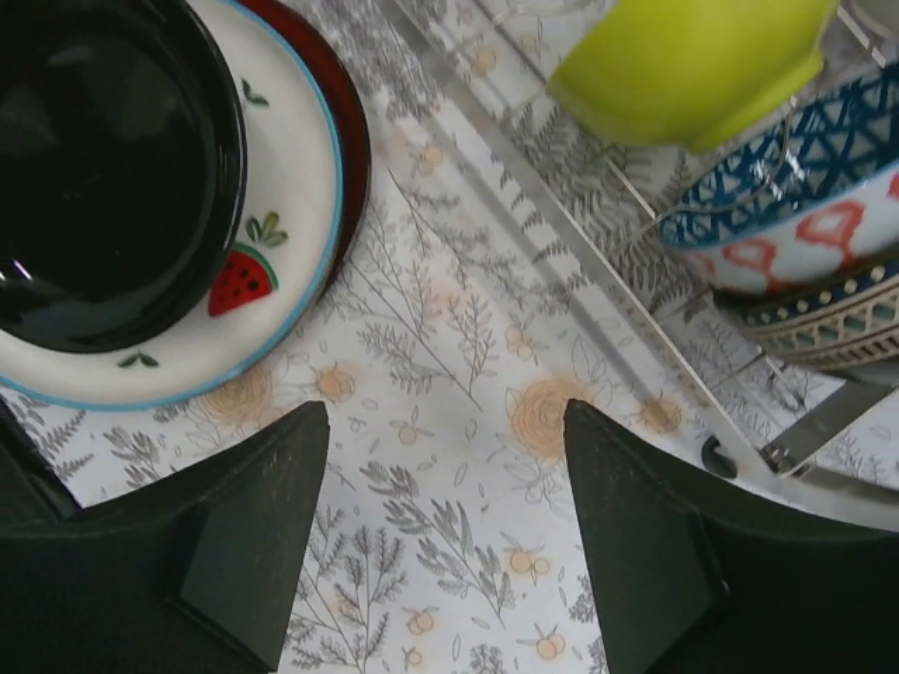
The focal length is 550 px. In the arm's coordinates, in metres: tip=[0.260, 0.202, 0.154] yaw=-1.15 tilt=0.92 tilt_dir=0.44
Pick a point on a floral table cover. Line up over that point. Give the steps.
Floral table cover: at (447, 350)
Spot straight below the gripper: (457, 393)
Error right in the image: about -0.006 m
Error up in the image: about 0.023 m
Image right, in the arm's axes = (cos(yaw), sin(yaw)) = (cos(-1.15), sin(-1.15)) = (0.408, -0.913)
Image up, in the arm's axes = (-sin(yaw), cos(yaw)) = (0.913, 0.408)
Move = error right * image right + error up * image up = -0.006 * (0.408, -0.913) + 0.023 * (0.913, 0.408) = (0.019, 0.015) m
Target = tip + move = (0.260, 0.202) + (0.019, 0.015) = (0.279, 0.217) m
Length of the move = sqrt(0.019^2 + 0.015^2) = 0.024 m
Lined up to begin with (within 0.02 m)? 0.024 >= 0.02, so no
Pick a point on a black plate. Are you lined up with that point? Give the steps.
Black plate: at (122, 141)
Spot straight below the gripper: (457, 393)
Error right in the image: about -0.138 m
Error up in the image: about 0.107 m
Image right, in the arm's axes = (cos(yaw), sin(yaw)) = (cos(-1.15), sin(-1.15)) = (0.408, -0.913)
Image up, in the arm's axes = (-sin(yaw), cos(yaw)) = (0.913, 0.408)
Move = error right * image right + error up * image up = -0.138 * (0.408, -0.913) + 0.107 * (0.913, 0.408) = (0.041, 0.170) m
Target = tip + move = (0.260, 0.202) + (0.041, 0.170) = (0.301, 0.372) m
Length of the move = sqrt(0.041^2 + 0.170^2) = 0.175 m
Lined up (within 0.02 m)? 0.175 >= 0.02, so no
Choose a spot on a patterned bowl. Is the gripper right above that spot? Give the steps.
Patterned bowl: at (801, 186)
Spot straight below the gripper: (457, 393)
Error right in the image: about 0.151 m
Error up in the image: about 0.092 m
Image right, in the arm's axes = (cos(yaw), sin(yaw)) = (cos(-1.15), sin(-1.15)) = (0.408, -0.913)
Image up, in the arm's axes = (-sin(yaw), cos(yaw)) = (0.913, 0.408)
Move = error right * image right + error up * image up = 0.151 * (0.408, -0.913) + 0.092 * (0.913, 0.408) = (0.146, -0.100) m
Target = tip + move = (0.260, 0.202) + (0.146, -0.100) = (0.406, 0.102) m
Length of the move = sqrt(0.146^2 + (-0.100)^2) = 0.177 m
Lined up (within 0.02 m)? 0.177 >= 0.02, so no
